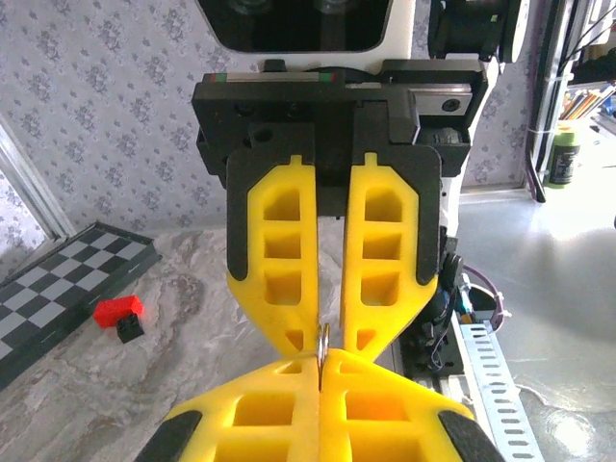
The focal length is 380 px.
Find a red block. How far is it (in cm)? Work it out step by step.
Pixel: (110, 312)
Endpoints: (95, 318), (140, 302)
Span in pixels = √((140 − 95)² + (318 − 302)²) = 48 px
True span ≈ 6.8 cm
Depth = focal length × true span / span in pixels = 380 × 6.8 / 48 = 53.8 cm
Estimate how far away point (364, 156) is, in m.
0.11
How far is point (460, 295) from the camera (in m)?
0.53
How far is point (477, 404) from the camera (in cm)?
40.8
